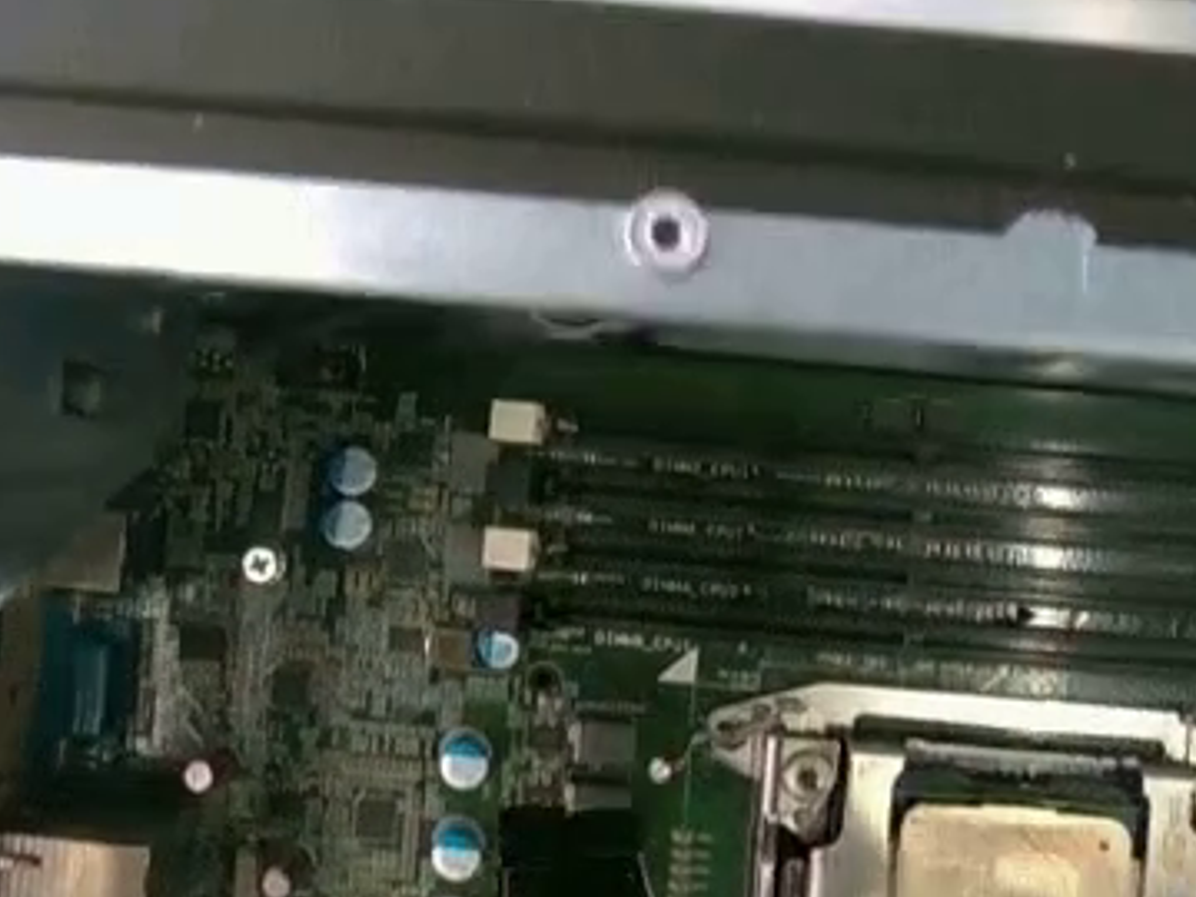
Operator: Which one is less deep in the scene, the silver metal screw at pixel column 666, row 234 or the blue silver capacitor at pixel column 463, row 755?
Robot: The silver metal screw
